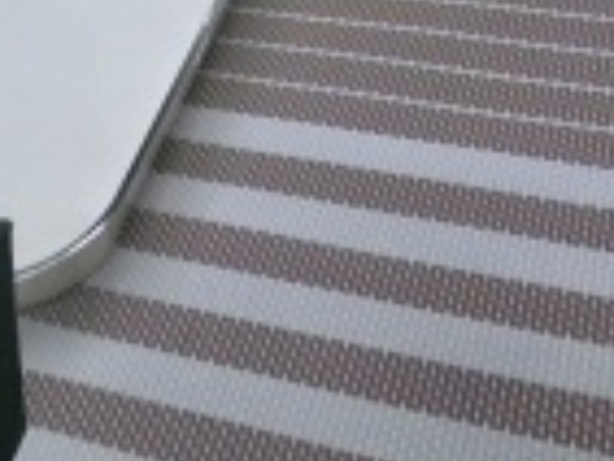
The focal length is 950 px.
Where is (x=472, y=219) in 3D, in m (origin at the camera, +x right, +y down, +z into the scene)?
(0.036, -0.002, 0.209)

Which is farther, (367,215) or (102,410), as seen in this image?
(367,215)

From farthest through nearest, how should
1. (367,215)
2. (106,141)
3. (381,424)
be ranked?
(106,141) > (367,215) > (381,424)

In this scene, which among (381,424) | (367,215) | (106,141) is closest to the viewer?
(381,424)

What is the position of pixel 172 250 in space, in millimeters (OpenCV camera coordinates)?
(-30, 4, 211)

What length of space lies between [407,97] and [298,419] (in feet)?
0.292

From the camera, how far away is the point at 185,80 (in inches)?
8.98

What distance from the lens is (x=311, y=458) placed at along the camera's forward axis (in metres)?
0.178

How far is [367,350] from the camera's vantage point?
191 mm

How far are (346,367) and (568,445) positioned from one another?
0.144 feet

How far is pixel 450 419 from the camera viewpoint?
0.592 feet

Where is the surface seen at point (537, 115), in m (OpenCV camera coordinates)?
(0.054, -0.027, 0.226)

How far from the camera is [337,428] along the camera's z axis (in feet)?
0.594

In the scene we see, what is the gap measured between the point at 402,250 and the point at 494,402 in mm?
40

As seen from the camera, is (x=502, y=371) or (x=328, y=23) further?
(x=328, y=23)

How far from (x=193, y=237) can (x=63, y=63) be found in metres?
0.074

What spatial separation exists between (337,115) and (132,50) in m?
0.062

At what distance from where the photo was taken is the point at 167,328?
0.198 meters

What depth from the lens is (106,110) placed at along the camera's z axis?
240 mm

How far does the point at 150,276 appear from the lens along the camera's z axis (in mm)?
207

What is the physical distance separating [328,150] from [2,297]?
0.142 m

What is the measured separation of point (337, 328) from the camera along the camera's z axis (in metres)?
0.195

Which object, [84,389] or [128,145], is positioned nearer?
[84,389]
